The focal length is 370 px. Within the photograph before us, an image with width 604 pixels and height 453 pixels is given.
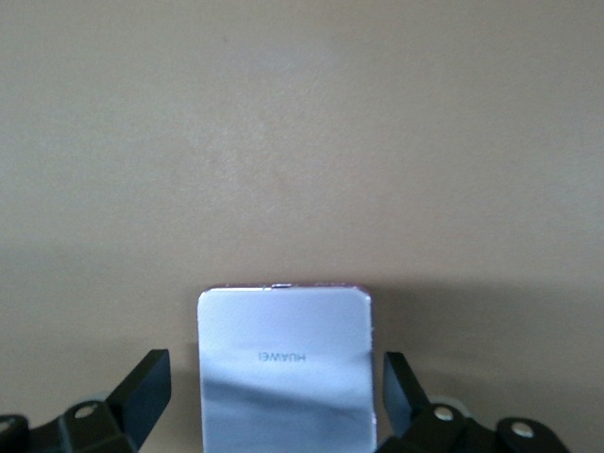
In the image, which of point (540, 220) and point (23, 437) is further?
point (540, 220)

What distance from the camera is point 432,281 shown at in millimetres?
163

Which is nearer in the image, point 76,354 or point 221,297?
point 221,297

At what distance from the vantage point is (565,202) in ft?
0.522

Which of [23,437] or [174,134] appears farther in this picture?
[174,134]

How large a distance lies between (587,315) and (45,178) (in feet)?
0.851

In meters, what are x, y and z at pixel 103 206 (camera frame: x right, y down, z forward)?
(-0.097, -0.011, 0.175)

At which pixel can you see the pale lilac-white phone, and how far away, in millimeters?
(283, 368), 149 millimeters

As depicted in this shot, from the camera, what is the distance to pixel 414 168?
164 mm

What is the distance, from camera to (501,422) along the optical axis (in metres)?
0.100

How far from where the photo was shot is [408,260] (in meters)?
0.164

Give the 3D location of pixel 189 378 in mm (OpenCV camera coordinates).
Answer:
(-54, 71, 172)

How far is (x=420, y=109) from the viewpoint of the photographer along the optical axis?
0.164m

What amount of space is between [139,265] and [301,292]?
0.082 m

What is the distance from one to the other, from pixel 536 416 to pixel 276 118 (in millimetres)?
177

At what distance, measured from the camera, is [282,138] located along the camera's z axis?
169 millimetres

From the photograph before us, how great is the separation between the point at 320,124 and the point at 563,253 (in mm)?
122

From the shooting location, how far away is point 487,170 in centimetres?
16.2
